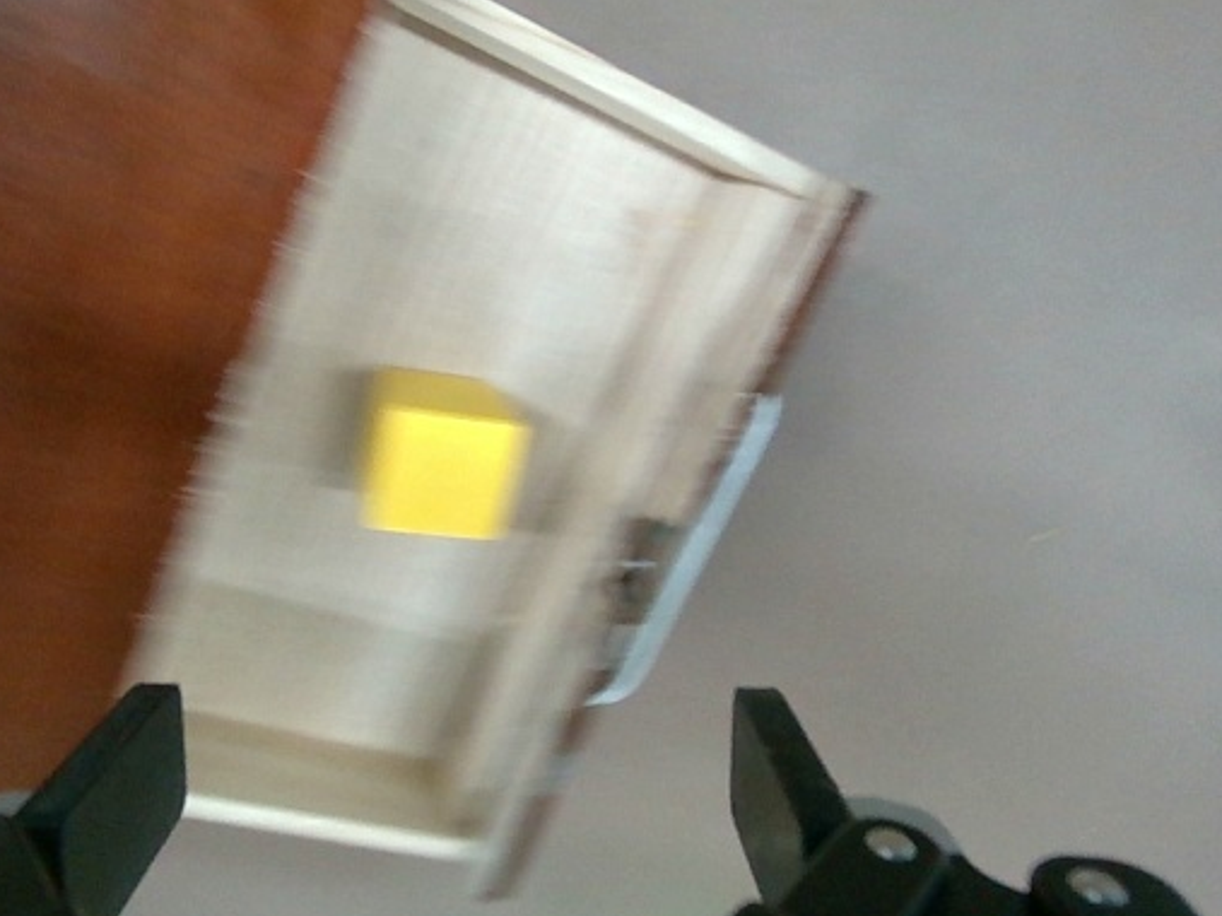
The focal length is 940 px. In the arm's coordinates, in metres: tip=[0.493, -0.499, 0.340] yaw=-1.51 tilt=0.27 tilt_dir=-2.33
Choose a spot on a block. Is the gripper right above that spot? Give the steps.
Block: pixel (447, 464)
Where the gripper would land: (392, 417)
Offset right in the picture ≈ 0.019 m
Offset up in the picture ≈ -0.020 m
Picture right, in the arm's axes = (cos(yaw), sin(yaw)) = (cos(-1.51), sin(-1.51)) = (0.061, -0.998)
Picture up, in the arm's axes = (-sin(yaw), cos(yaw)) = (0.998, 0.061)
Move = offset right * picture right + offset up * picture up = 0.019 * (0.061, -0.998) + (-0.020) * (0.998, 0.061) = (-0.019, -0.020) m
Goal = tip + move = (0.493, -0.499) + (-0.019, -0.020) = (0.474, -0.519) m
Length of the move = sqrt((-0.019)^2 + (-0.020)^2) = 0.028 m
Lined up (within 0.02 m)? 0.028 >= 0.02, so no
